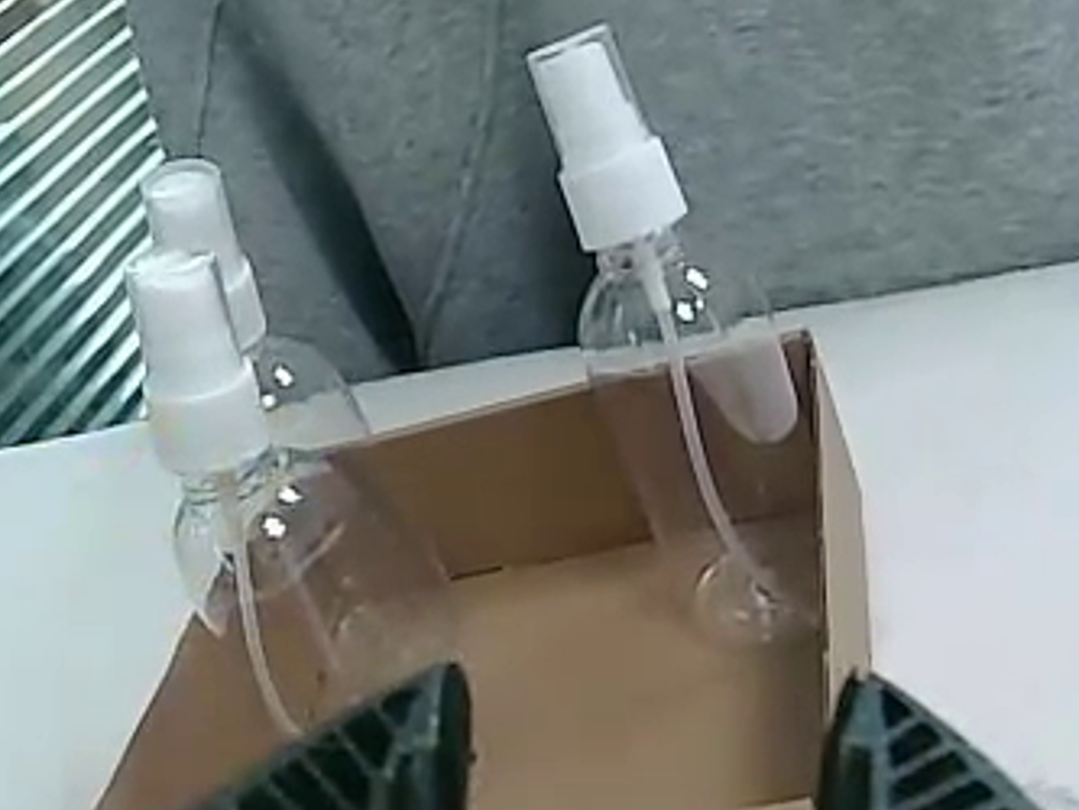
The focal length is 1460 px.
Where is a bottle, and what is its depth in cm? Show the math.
Pixel: (704, 409)
Endpoints: (586, 371), (766, 306)
Span in the image = √((766 - 586)² + (371 - 306)²) = 191 px
Real span ≈ 4.7 cm
Depth = focal length · real span / span in the image = 1460 · 4.7 / 191 = 35.9 cm
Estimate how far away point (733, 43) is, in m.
0.460
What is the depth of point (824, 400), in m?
0.366
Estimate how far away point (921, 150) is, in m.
0.477
